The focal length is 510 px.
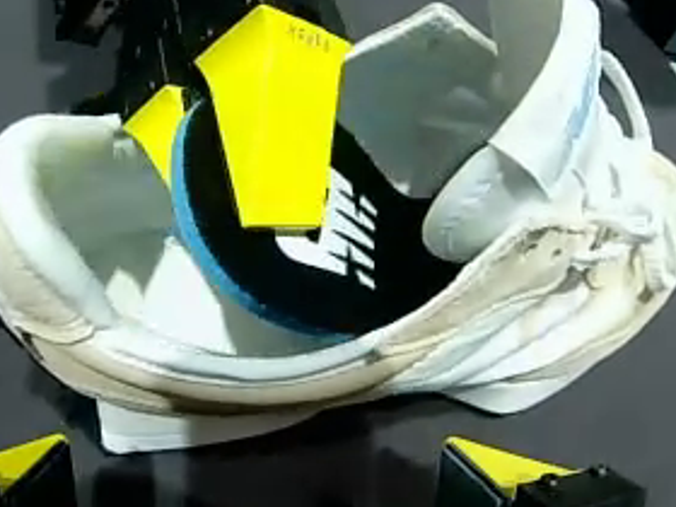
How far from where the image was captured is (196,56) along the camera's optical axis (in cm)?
9.4

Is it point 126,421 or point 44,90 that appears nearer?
point 126,421

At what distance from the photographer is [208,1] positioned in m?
0.09

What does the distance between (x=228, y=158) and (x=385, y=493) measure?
0.469 feet

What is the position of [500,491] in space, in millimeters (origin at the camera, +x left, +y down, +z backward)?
(-29, 41, -79)

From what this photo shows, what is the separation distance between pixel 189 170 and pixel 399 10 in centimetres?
26.0

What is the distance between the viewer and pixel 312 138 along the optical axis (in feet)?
0.31

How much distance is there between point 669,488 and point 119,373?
0.25m

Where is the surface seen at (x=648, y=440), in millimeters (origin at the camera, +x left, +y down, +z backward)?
(-155, 89, -206)

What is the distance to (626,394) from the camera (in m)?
0.21

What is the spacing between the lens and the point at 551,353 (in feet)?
0.52

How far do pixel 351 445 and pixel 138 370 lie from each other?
0.11 metres

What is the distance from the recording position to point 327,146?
96 millimetres

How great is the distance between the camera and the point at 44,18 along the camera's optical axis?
24.9cm

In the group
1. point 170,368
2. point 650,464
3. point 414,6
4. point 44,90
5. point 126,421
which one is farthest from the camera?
point 414,6

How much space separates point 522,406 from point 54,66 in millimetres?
285

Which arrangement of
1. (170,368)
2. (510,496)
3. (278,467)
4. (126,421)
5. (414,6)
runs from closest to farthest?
(510,496) → (170,368) → (126,421) → (278,467) → (414,6)

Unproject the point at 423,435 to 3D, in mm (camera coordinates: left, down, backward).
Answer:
(-35, 71, -189)

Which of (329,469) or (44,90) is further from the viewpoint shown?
(44,90)

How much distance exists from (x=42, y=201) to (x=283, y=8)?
59 millimetres

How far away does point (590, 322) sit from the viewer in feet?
0.52

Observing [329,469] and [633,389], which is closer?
[329,469]

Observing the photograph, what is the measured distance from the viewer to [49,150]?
96 mm
